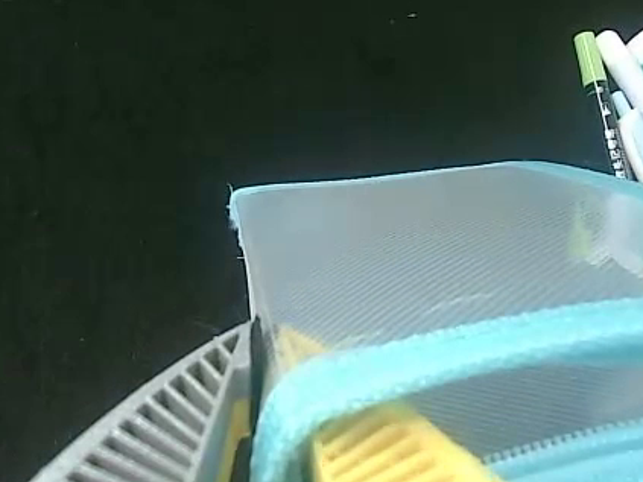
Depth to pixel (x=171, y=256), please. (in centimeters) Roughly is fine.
The depth of pixel (x=171, y=256) is 30 centimeters.
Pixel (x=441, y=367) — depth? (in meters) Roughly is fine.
The range from the camera to pixel (x=441, y=367) is 0.11 meters.
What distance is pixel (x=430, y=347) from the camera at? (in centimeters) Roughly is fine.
Pixel (x=430, y=347) appears at a camera distance of 12 centimeters.
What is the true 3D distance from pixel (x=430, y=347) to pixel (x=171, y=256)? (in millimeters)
The distance of pixel (x=430, y=347) from pixel (x=171, y=256) is about 200 millimeters.
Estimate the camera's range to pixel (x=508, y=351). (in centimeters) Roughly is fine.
Pixel (x=508, y=351) sits 12 centimeters from the camera.
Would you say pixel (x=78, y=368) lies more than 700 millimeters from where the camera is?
No.
